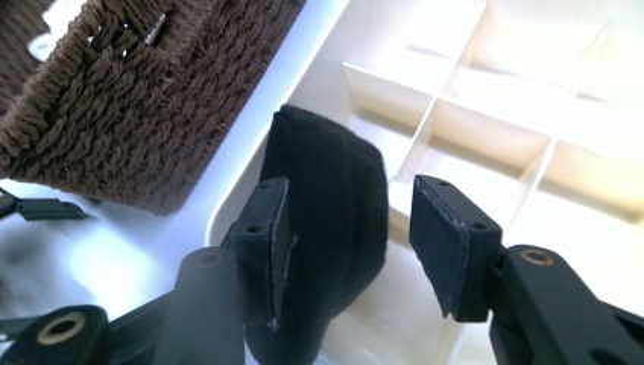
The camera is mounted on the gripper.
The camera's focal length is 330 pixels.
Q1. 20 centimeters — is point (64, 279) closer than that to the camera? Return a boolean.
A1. False

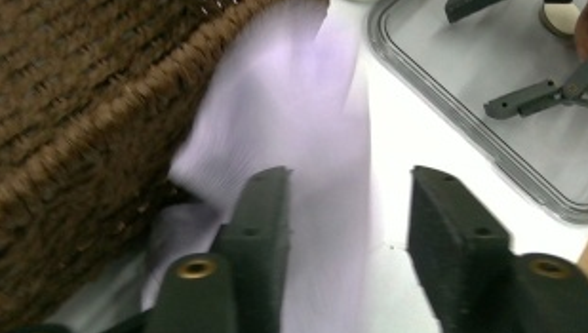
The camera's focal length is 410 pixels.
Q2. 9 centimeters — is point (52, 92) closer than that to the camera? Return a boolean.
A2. False

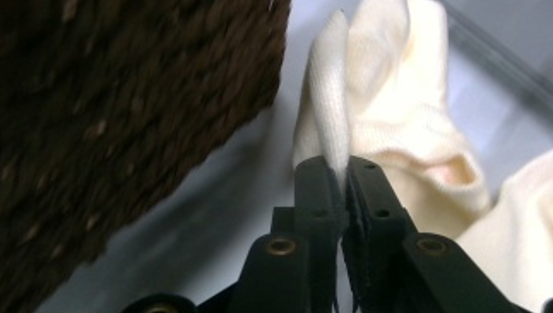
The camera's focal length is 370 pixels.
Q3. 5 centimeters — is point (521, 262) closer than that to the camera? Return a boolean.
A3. False

